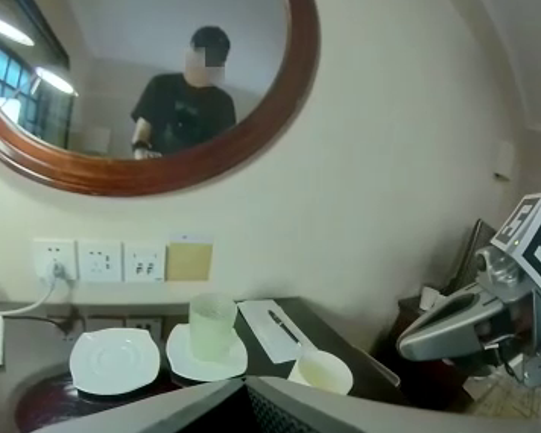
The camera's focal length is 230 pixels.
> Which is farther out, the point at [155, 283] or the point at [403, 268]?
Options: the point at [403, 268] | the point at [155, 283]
the point at [403, 268]
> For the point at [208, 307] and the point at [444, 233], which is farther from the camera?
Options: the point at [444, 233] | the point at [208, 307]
the point at [444, 233]
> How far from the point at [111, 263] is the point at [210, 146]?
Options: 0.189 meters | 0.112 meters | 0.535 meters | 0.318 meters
0.318 meters
